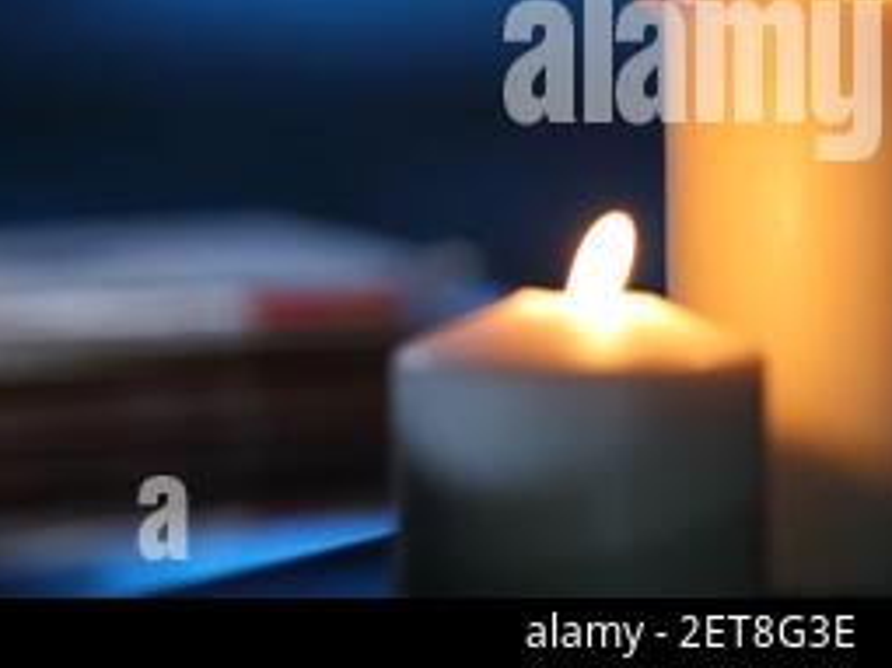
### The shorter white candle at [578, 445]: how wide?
71 millimeters.

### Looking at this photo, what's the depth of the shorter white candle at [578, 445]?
687 millimeters.

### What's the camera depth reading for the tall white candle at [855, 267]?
740 millimeters.

